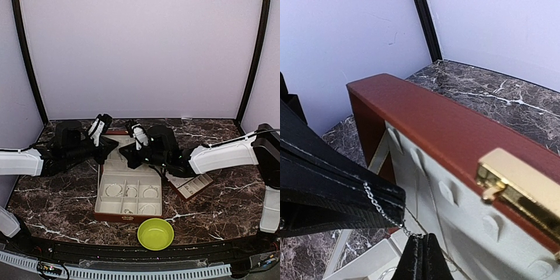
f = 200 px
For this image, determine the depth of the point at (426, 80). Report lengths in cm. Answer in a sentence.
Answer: The distance between the lens and the point at (426, 80) is 56.5cm.
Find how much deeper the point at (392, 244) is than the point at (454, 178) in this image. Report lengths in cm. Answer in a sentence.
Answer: The depth gap between the point at (454, 178) and the farther point at (392, 244) is 11.4cm.
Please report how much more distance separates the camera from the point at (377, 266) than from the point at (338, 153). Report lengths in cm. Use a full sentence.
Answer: The distance from the camera to the point at (377, 266) minus the distance to the point at (338, 153) comes out to 14.9cm.
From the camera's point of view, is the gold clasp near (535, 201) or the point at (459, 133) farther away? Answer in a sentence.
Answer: In terms of distance to the camera, between the point at (459, 133) and the gold clasp near (535, 201) the larger belongs to the point at (459, 133).
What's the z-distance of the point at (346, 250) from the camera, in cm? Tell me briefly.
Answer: The point at (346, 250) is at a depth of 25.9cm.
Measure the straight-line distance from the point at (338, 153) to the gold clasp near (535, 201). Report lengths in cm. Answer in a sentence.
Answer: distance from the point at (338, 153) to the gold clasp near (535, 201) is roughly 6.8cm
